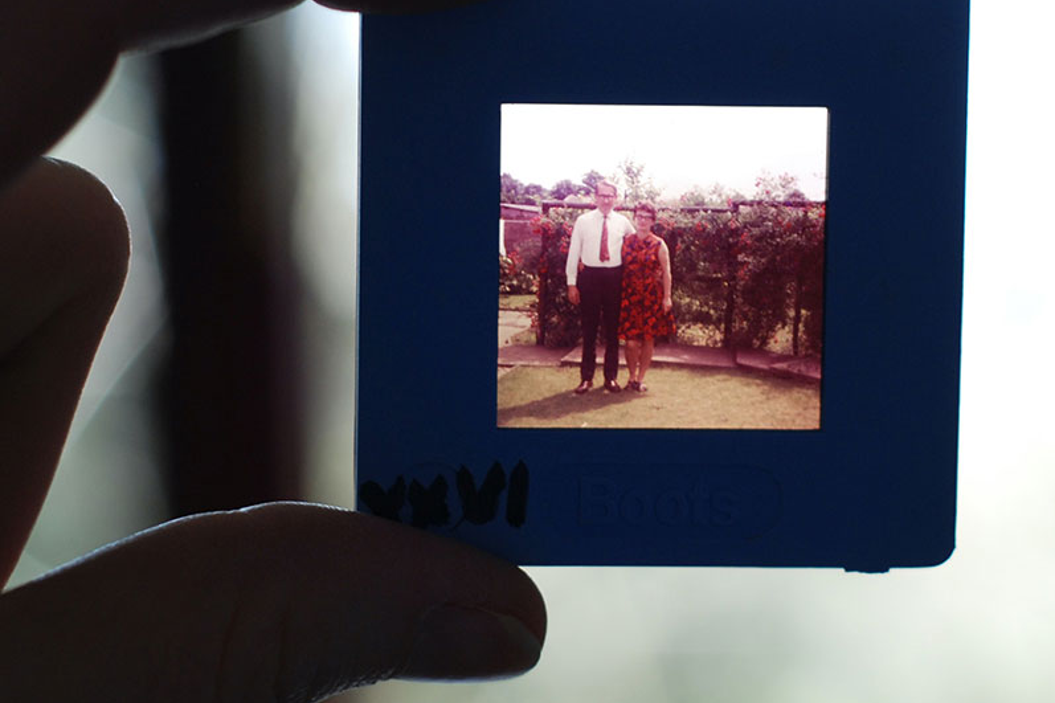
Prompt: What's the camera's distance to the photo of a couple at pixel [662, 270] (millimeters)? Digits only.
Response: 84

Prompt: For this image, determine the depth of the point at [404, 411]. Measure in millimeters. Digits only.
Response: 85

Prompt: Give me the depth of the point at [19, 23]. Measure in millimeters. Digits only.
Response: 64

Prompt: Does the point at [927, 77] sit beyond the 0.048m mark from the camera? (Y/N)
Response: Y

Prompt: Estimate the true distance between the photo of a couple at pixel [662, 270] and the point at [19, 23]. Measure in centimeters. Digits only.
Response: 4.9

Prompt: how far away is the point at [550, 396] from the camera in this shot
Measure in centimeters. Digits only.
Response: 8.6

